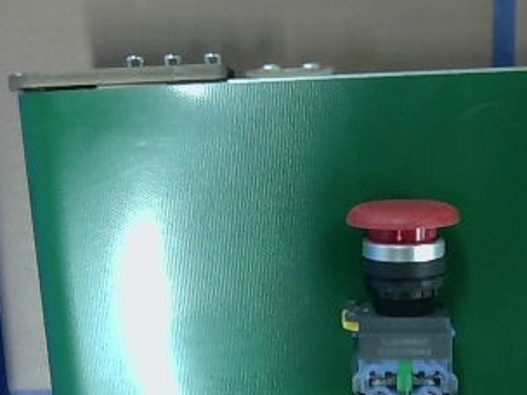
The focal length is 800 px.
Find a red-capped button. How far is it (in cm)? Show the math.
Location: (392, 220)
Edge pixels: (347, 221), (458, 221)
Apparent span = 458 - 347 = 111 px
Physical span ≈ 4.0 cm
Depth = focal length × physical span / apparent span = 800 × 4.0 / 111 = 28.8 cm
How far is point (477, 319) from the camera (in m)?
0.312
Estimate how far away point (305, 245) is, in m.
0.308
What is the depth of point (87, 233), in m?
0.307
